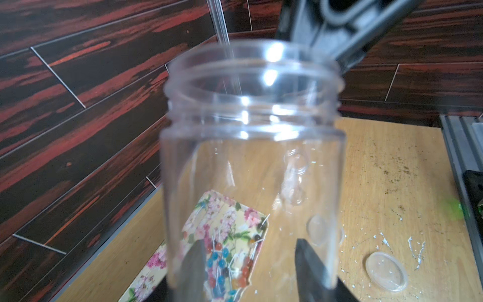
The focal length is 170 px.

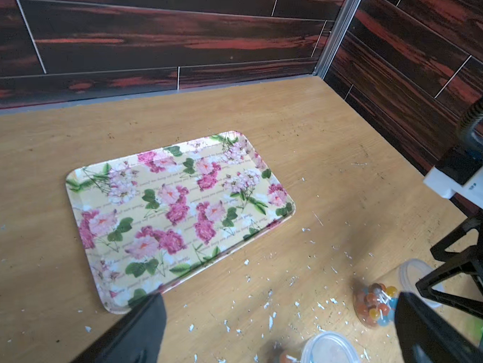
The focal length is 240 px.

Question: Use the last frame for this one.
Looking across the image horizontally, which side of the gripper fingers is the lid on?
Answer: right

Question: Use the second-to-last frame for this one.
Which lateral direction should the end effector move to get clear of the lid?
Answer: left

